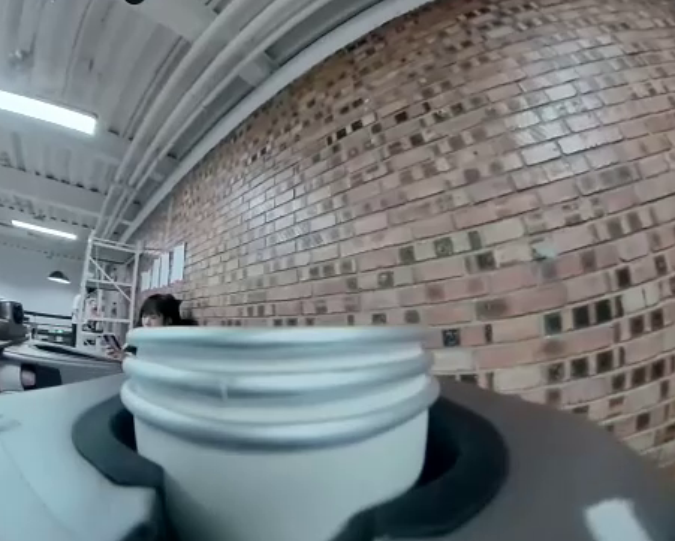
**Distance from the spot at 92,295 to the spot at 333,203 in feet?**
Approx. 9.0 ft.

**Quick one: depth of the spot at 187,179 in feet?**
Approx. 4.9 ft.

**Does the spot at 169,219 lie farther from the camera than the spot at 267,164? (yes/no)**
Yes.

**What's the camera's distance to the spot at 92,295 in feet?**
Approx. 5.1 ft.

**The spot at 126,78 is how far from the camera in feet?**
Approx. 2.9 ft.

**Need the farther of the spot at 333,203 and the spot at 202,128 from the camera.**
The spot at 202,128.

**What is the true 3D distance from the spot at 267,164 to the spot at 187,179 in feet?**
Approx. 3.4 ft.

